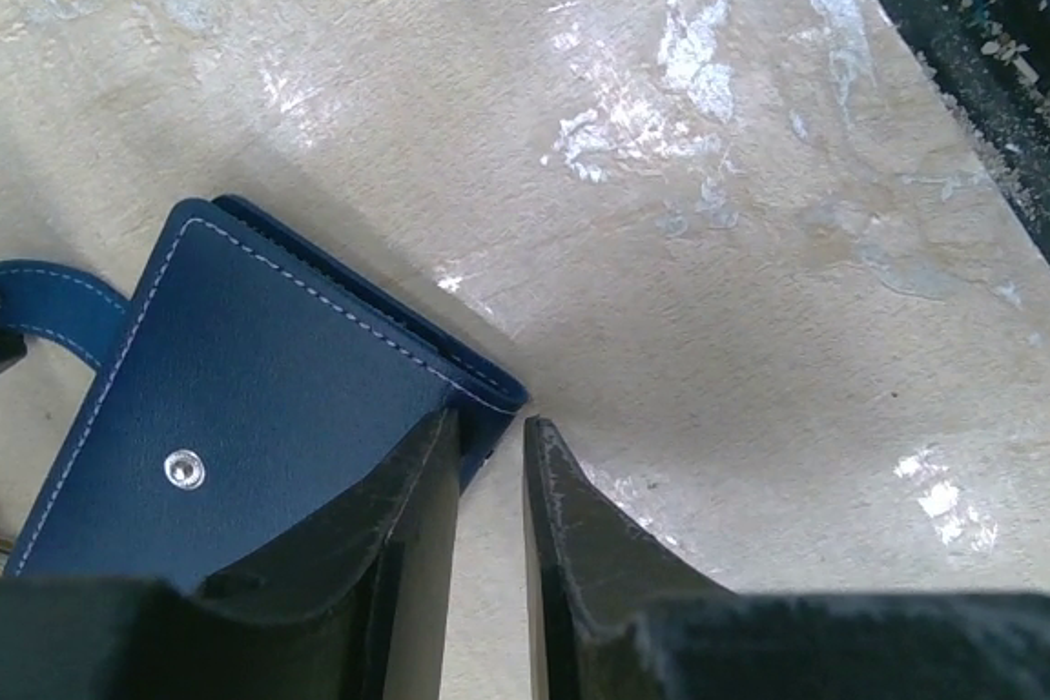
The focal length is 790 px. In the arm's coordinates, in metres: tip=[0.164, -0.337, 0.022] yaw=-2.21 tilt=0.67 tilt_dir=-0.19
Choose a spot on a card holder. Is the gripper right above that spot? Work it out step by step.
Card holder: at (276, 369)
Going straight down, the gripper lands at: (493, 432)
Offset right in the image ≈ -0.041 m
Offset up in the image ≈ 0.011 m
Image right, in the arm's axes = (cos(yaw), sin(yaw)) = (cos(-2.21), sin(-2.21)) = (-0.597, -0.803)
Image up, in the arm's axes = (-sin(yaw), cos(yaw)) = (0.803, -0.597)
Move = offset right × image right + offset up × image up = -0.041 × (-0.597, -0.803) + 0.011 × (0.803, -0.597) = (0.033, 0.026) m
Target = tip + move = (0.164, -0.337) + (0.033, 0.026) = (0.197, -0.311) m
Distance to move = √(0.033² + 0.026²) = 0.042 m
Lined up (within 0.02 m)? 0.042 ≥ 0.02, so no
